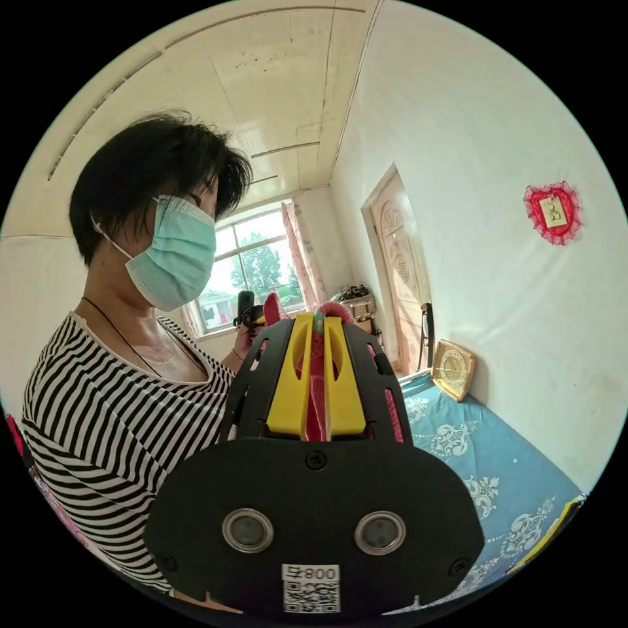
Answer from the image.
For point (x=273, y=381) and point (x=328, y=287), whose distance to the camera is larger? point (x=328, y=287)
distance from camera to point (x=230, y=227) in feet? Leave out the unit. 9.7
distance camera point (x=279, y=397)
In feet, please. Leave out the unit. 0.2
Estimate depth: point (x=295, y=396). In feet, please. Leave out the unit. 0.2
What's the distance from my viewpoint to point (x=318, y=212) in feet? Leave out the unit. 9.1
